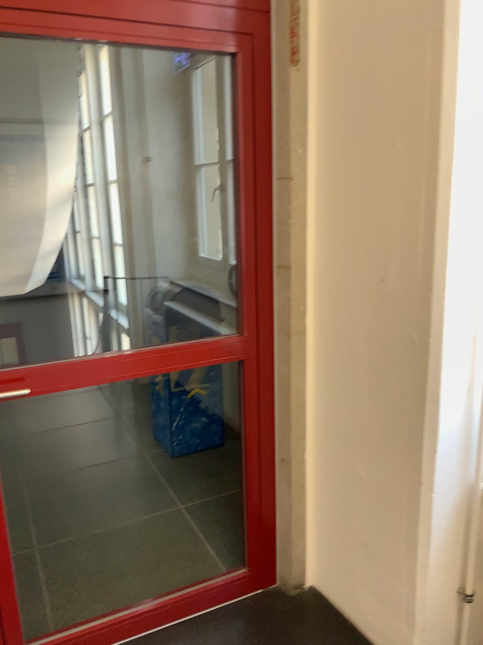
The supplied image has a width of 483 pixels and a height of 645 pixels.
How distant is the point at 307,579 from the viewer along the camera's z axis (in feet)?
7.19

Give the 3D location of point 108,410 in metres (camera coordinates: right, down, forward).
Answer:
(-1.01, 0.72, 4.07)

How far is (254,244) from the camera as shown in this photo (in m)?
1.89

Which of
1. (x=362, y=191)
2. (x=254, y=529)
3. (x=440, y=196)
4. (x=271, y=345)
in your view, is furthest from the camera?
(x=254, y=529)

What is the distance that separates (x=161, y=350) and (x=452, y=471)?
100 centimetres

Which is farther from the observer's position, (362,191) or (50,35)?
(362,191)

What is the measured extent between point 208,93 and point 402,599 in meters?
3.20

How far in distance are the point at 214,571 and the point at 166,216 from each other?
9.15ft

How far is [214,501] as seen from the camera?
2.85 metres

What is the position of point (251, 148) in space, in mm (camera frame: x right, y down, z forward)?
(38, -565, 1815)

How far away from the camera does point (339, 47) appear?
1.70m

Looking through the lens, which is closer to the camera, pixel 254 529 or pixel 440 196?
pixel 440 196

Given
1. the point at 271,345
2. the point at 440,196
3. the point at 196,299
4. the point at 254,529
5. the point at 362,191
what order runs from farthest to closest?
the point at 196,299 → the point at 254,529 → the point at 271,345 → the point at 362,191 → the point at 440,196

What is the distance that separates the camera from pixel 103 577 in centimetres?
230

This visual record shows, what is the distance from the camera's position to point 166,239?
14.3ft

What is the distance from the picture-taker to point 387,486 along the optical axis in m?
1.78

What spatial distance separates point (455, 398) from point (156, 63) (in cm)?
364

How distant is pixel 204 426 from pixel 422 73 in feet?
8.23

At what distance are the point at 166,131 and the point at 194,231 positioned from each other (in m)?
0.80

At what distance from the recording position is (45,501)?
2.86 meters

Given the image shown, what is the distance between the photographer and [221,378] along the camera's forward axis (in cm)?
347

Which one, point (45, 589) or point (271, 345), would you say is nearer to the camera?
point (271, 345)

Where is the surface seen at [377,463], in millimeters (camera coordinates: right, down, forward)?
(463, 501, 1810)
